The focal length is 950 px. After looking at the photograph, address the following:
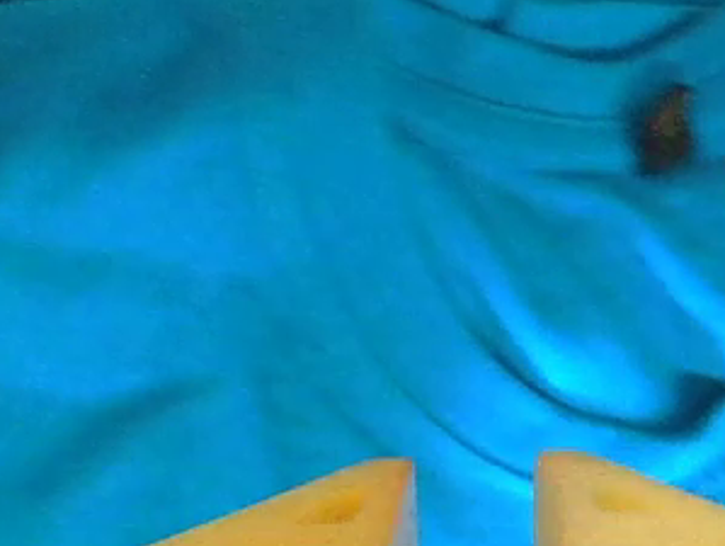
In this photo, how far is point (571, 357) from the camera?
0.588ft

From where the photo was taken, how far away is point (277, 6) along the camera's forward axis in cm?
14.1

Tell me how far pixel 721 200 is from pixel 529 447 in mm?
63

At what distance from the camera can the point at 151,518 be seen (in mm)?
159

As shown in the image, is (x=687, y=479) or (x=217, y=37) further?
(x=687, y=479)

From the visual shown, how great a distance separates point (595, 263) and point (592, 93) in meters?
0.033

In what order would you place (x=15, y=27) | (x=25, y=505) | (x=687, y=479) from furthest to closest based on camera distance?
1. (x=687, y=479)
2. (x=25, y=505)
3. (x=15, y=27)

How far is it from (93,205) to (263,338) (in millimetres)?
36

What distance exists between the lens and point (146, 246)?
5.78 inches

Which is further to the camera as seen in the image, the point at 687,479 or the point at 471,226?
the point at 687,479

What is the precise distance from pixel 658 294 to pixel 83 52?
0.116 metres

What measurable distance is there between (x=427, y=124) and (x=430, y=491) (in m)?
0.067

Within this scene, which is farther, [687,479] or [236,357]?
[687,479]

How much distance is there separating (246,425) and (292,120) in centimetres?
5.2

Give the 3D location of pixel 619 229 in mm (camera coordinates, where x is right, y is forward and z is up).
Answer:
(50, 179, 8)

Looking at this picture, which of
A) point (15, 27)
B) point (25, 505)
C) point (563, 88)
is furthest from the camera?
point (563, 88)

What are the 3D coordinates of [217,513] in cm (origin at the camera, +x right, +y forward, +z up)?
(-2.3, 16.3, -3.9)

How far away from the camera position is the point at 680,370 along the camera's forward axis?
191mm

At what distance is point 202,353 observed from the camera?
0.516 ft

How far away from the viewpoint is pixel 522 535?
0.187m

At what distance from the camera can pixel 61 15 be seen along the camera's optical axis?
132 millimetres

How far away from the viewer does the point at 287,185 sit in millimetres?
150

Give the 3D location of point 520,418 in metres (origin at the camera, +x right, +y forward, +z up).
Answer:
(0.030, 0.179, -0.027)
